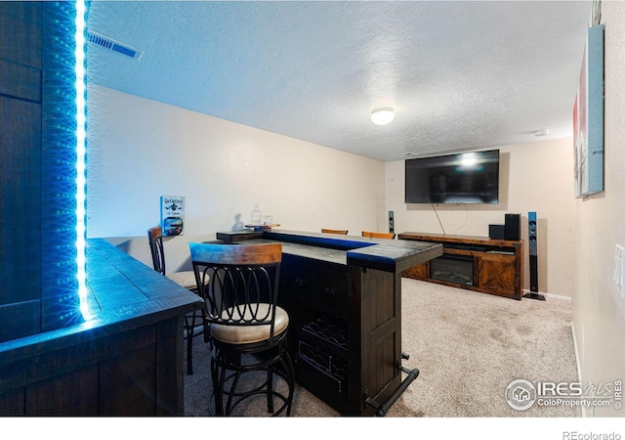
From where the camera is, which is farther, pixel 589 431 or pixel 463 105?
pixel 463 105

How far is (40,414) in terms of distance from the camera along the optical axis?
2.01 feet

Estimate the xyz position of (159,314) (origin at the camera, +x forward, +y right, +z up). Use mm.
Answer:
(726, -450, -278)

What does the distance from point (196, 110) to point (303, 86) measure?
4.40 feet

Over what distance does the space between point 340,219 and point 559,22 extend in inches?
139

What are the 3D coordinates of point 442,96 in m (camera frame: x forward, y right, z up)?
(2.41, 1.27, 1.21)

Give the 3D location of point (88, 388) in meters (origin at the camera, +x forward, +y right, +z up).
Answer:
(0.66, -0.60, -0.45)

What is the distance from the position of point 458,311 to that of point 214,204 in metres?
3.36

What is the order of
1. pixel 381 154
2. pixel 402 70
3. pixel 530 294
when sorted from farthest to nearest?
pixel 381 154
pixel 530 294
pixel 402 70

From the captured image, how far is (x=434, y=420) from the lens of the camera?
767 mm

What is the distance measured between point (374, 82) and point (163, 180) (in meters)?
2.30

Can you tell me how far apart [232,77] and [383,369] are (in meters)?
2.49

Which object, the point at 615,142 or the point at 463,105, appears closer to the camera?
the point at 615,142

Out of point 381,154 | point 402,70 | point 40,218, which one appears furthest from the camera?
point 381,154

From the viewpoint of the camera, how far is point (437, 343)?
2387 mm

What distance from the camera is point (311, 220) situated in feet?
13.5

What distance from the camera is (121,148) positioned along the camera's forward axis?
235cm

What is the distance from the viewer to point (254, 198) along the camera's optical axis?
11.0ft

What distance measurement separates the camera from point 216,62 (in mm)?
1854

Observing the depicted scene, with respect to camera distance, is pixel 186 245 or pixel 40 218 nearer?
pixel 40 218

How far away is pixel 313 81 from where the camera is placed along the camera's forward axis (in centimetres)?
214

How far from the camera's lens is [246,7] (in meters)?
1.36

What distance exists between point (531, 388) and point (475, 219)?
328 cm
